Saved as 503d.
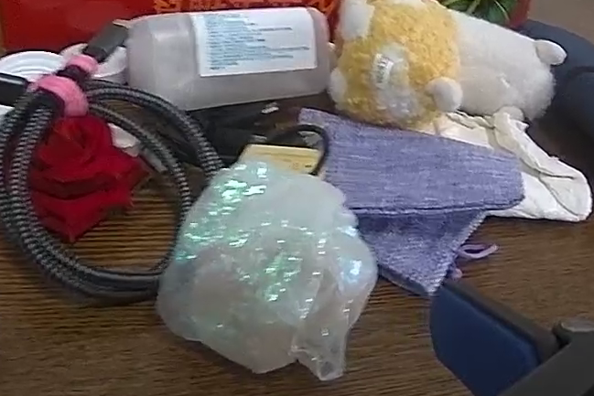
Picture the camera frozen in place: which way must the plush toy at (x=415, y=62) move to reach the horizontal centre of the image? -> Left
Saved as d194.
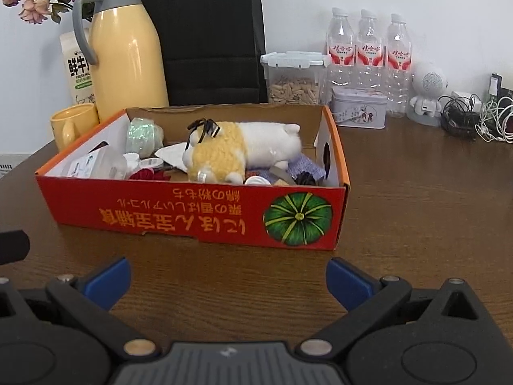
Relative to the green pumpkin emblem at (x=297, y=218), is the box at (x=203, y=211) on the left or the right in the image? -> Left
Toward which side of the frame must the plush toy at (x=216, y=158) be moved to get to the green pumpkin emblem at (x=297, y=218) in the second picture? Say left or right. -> Right
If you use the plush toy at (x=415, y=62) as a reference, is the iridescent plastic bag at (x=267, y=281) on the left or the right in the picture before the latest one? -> Left
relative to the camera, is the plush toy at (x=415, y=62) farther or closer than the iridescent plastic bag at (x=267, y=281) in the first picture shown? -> Farther
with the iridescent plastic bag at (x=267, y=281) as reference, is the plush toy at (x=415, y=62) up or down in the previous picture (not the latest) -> Up
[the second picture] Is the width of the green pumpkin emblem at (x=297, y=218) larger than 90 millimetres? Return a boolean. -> False
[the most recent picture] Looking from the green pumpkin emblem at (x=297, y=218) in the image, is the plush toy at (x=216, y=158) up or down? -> Up
